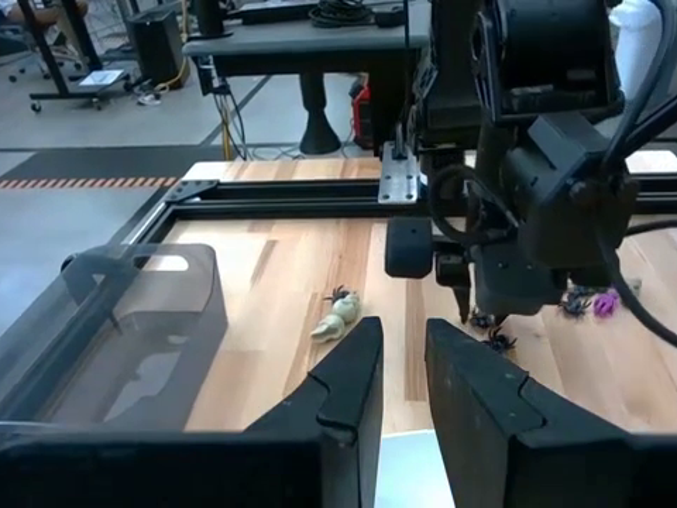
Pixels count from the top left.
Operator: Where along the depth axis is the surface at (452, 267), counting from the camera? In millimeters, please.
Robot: Its depth is about 379 mm.
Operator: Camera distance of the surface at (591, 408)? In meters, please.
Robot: Approximately 0.345 m.
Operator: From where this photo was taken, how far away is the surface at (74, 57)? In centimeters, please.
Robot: That's 425.6 cm.
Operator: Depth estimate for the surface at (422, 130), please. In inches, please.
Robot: The depth is 20.1 in.
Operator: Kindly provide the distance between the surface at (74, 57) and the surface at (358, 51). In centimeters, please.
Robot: I'd say 444.2 cm.
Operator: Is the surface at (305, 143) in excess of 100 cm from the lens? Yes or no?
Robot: Yes.
